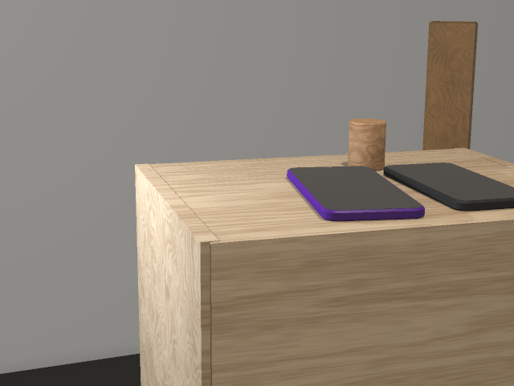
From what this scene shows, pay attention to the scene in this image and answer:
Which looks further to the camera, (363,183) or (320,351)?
(363,183)

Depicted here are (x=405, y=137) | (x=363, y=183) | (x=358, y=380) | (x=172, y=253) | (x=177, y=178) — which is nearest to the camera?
(x=358, y=380)

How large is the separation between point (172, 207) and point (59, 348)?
2813mm

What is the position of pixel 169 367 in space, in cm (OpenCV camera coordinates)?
(-7.1, 14.2, 69.2)

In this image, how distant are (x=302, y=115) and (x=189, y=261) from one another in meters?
2.908

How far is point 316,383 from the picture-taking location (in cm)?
60.0

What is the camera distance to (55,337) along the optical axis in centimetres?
328.5

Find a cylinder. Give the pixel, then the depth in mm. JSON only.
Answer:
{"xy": [367, 143], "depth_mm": 779}

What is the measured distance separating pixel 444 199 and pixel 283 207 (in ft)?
0.414

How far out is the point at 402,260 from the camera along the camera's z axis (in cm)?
59.8

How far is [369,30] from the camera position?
349.7 centimetres

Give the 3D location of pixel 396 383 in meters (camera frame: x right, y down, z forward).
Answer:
(0.102, 0.139, 0.619)

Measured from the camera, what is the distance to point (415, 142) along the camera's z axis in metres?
3.694

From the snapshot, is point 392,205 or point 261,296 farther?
point 392,205

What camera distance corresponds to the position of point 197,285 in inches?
22.50

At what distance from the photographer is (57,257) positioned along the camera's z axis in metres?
3.220

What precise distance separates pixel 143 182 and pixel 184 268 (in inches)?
6.94

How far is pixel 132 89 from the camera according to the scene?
3.188m
